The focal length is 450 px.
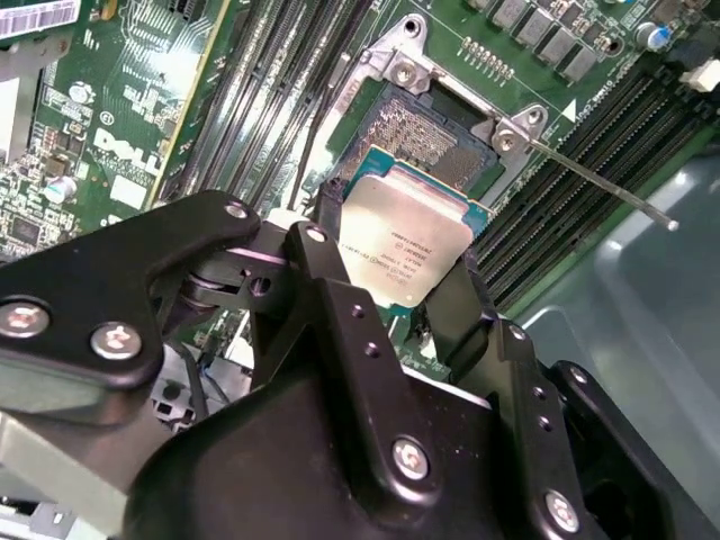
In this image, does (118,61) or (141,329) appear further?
(118,61)

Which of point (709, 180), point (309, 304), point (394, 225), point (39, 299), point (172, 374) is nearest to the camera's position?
point (39, 299)

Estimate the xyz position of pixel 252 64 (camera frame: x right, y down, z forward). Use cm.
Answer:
(-3.8, -7.2, 15.6)

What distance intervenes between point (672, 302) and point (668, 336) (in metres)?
0.014

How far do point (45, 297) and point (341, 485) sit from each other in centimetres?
4.9

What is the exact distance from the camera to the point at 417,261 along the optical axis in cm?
15.2

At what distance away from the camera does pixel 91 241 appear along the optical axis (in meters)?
0.075

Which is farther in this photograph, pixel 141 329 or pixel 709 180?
pixel 709 180

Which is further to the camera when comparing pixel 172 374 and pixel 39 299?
pixel 172 374

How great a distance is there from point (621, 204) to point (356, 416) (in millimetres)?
164

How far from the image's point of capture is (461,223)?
0.143m

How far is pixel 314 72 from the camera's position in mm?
158

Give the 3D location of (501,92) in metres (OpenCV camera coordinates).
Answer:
(0.052, -0.063, 0.161)

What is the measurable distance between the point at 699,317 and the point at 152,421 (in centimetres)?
16.4

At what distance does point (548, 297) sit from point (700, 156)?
81 millimetres

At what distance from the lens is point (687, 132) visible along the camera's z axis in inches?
6.42

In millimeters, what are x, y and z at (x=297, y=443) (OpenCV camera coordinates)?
(-9, 25, 63)

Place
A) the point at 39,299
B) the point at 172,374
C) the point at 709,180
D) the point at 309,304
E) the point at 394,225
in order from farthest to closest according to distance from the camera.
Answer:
the point at 172,374
the point at 709,180
the point at 394,225
the point at 309,304
the point at 39,299

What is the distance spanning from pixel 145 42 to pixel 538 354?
202 mm

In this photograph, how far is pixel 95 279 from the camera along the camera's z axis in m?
0.069

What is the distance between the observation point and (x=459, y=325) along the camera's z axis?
13.6cm

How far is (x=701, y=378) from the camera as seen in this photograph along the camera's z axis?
136 millimetres

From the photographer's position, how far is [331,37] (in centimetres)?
15.1
